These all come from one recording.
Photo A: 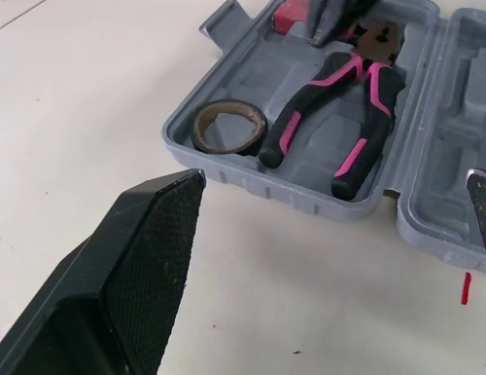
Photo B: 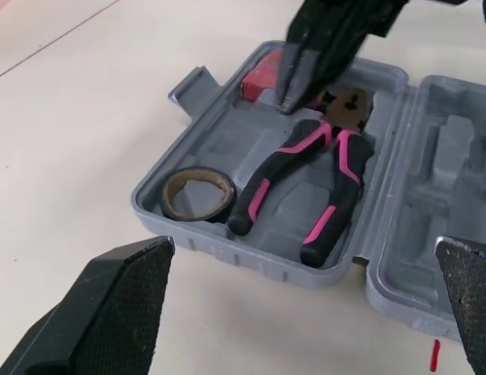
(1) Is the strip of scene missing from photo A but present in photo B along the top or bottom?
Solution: top
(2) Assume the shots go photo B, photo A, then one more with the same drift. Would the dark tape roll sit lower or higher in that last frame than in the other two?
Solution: higher
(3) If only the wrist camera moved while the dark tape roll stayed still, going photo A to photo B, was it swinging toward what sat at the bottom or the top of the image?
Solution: the top
